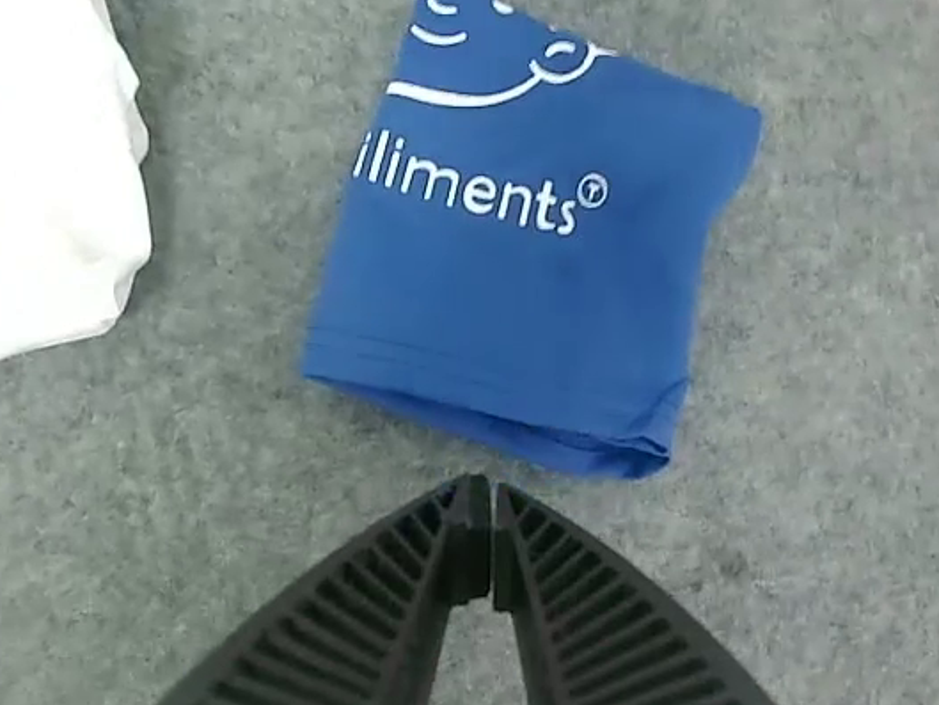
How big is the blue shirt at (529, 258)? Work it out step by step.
Physical size ~ 15.4 cm
Edge pixels: (467, 436), (603, 49)
Size in the image = sqrt((603 - 467)**2 + (436 - 49)**2) = 410 px
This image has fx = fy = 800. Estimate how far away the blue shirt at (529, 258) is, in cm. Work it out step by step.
Depth = focal length * physical size / size in the image = 800 * 15.4 / 410 = 30.0 cm
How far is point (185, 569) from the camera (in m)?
0.272
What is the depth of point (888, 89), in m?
0.371
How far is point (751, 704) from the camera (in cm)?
8.5
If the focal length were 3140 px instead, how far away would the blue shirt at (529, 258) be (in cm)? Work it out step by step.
Depth = focal length * physical size / size in the image = 3140 * 15.4 / 410 = 117.9 cm
